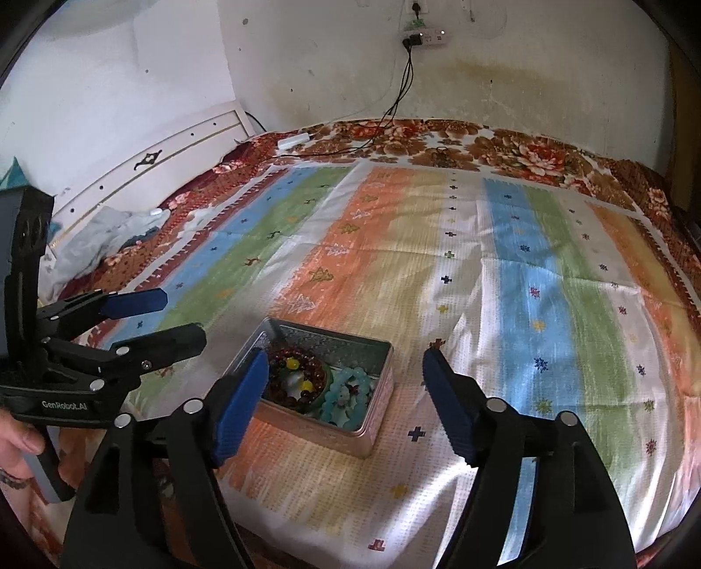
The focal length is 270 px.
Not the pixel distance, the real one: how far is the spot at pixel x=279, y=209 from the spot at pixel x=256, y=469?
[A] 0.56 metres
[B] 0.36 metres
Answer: A
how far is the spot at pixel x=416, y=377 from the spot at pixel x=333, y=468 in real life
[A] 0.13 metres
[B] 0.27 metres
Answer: A
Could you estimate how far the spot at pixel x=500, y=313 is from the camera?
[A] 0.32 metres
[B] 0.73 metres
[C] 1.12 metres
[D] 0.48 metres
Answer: A
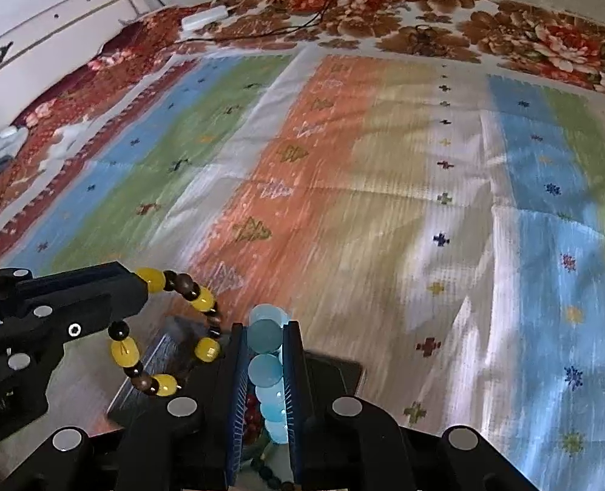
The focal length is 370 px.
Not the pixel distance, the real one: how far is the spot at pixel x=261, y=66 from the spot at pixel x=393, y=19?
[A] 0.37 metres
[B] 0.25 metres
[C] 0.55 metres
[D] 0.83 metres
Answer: A
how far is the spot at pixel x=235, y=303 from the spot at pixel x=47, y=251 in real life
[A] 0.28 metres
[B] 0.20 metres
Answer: A
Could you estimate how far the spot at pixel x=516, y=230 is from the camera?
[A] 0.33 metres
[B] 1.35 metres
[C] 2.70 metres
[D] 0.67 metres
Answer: A
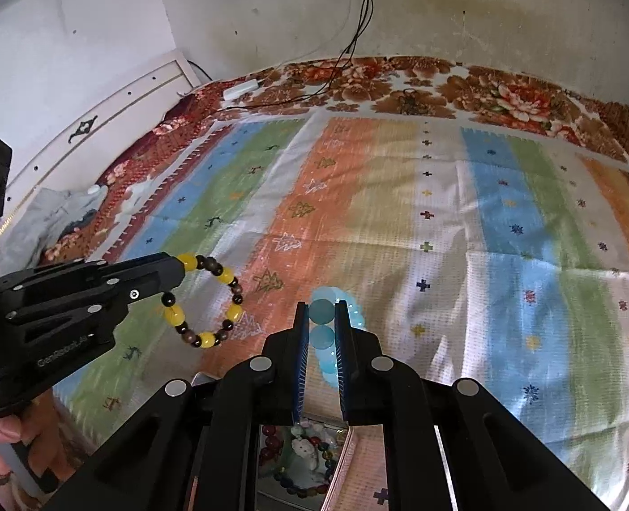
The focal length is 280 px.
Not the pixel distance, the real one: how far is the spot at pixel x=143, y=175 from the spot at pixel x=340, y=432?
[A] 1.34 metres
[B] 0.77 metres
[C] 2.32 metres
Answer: B
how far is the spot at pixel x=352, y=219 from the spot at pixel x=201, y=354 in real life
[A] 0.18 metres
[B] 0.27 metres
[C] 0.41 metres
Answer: B
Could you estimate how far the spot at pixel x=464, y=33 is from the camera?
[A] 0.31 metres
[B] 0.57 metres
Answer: B
